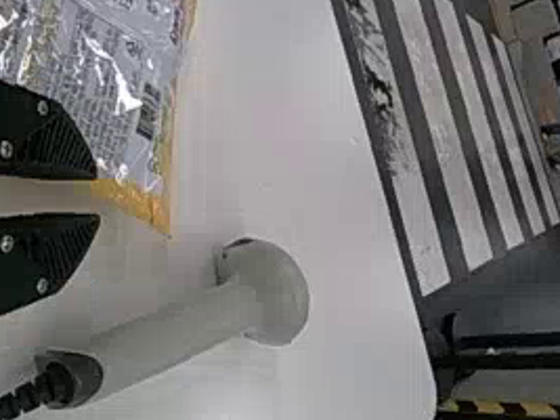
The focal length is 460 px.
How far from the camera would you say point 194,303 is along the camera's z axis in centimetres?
24.5

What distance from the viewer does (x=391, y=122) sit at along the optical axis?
100.09 inches

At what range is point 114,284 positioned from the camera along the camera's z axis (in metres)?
0.262

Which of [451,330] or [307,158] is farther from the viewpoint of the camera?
[451,330]

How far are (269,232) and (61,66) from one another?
20.5cm

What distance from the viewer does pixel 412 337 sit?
0.522m

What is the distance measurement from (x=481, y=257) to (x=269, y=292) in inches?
125.02

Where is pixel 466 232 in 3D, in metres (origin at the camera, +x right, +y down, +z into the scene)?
(1.183, 0.137, 3.031)

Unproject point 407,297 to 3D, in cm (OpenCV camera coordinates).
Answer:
(14.3, 9.8, 53.6)

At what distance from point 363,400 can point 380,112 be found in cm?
220.2

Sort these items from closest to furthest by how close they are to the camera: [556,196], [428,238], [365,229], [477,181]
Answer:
[365,229] < [428,238] < [477,181] < [556,196]

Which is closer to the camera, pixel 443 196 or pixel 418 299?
pixel 418 299

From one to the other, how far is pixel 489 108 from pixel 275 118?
4.446 meters

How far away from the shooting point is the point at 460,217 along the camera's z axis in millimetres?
3014

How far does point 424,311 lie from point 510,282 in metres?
1.545

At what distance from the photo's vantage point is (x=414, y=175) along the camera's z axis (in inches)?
102.64

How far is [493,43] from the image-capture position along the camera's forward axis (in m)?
5.209

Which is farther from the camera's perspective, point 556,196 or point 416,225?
point 556,196

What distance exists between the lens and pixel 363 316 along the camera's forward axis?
18.09 inches

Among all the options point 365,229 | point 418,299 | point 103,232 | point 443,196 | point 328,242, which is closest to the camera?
point 103,232

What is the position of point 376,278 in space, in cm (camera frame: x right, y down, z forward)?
(10.0, 7.1, 49.4)

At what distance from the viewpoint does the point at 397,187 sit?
2.407 metres

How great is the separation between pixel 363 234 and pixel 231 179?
0.629 ft
